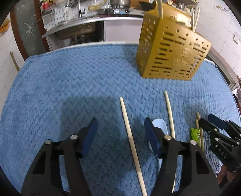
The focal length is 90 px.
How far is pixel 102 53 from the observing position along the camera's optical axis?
237 mm

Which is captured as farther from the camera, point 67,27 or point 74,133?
point 67,27

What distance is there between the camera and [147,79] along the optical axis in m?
0.191

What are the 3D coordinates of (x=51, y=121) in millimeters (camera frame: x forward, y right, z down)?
(127, -120, 45)

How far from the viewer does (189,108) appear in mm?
156

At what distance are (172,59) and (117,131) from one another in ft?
0.534

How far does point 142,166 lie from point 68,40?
1.617 m

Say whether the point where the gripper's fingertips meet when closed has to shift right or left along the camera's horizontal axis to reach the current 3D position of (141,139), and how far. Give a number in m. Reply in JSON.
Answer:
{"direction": "right", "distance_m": 0.031}

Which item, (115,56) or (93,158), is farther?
(115,56)

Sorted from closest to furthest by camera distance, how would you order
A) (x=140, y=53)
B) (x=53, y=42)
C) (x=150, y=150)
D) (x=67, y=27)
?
(x=150, y=150)
(x=140, y=53)
(x=67, y=27)
(x=53, y=42)

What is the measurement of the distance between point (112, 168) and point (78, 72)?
0.197 meters

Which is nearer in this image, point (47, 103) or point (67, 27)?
point (47, 103)

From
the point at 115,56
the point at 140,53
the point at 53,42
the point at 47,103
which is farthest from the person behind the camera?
the point at 53,42

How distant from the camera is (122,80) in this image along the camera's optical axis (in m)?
0.184

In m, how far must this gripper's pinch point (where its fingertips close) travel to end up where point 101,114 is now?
0.034

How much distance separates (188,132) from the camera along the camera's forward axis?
0.422ft

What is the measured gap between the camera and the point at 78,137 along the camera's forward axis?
0.073 m

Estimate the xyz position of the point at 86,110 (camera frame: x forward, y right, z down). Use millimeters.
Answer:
(145, -55, 24)

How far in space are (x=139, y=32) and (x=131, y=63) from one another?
3.302 feet

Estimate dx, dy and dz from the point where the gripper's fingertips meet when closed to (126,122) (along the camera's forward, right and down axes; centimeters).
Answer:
(0.5, 1.0, 0.4)

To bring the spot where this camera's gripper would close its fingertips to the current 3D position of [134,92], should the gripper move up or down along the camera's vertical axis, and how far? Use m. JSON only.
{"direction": "up", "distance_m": 0.042}

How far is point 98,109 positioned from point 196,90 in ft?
0.802

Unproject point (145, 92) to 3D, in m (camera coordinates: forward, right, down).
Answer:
(0.171, 0.047, -0.007)

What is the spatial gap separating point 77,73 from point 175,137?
23.2cm

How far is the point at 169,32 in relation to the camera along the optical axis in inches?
4.09

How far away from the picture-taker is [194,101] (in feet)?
0.549

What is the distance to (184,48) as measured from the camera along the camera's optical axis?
125 mm
